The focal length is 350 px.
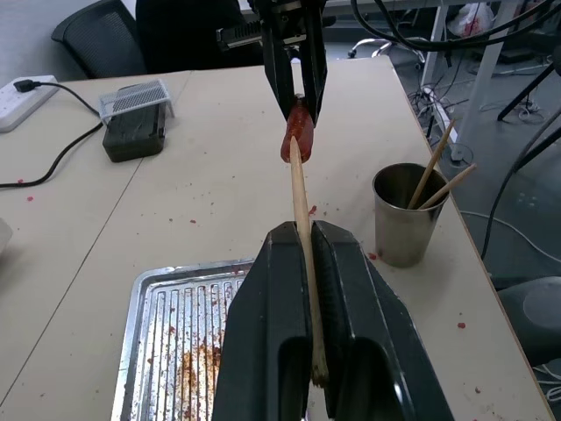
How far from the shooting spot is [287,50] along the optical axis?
233 mm

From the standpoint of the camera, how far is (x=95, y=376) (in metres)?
0.28

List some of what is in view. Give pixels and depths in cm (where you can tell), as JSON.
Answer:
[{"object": "skewer", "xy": [301, 193], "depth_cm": 11.9}, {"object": "sausage", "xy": [298, 139]}]

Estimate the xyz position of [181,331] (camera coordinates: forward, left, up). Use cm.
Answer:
(29.6, 8.5, -10.2)

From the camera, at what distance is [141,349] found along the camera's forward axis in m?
0.29

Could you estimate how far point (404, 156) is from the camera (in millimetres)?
453

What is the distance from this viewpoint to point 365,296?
64mm

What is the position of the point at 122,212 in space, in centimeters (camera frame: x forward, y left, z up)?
(43.6, 20.0, 0.0)

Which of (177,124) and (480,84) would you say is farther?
(480,84)

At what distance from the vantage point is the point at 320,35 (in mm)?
229

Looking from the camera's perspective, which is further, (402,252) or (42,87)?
(42,87)

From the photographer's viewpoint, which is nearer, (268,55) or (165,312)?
(268,55)

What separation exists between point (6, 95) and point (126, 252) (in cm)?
56.2

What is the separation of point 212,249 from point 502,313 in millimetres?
274

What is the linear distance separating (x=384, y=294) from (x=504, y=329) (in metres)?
0.28

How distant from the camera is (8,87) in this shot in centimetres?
70.5

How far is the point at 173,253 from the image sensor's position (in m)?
0.37

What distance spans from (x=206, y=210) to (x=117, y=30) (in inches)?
33.65
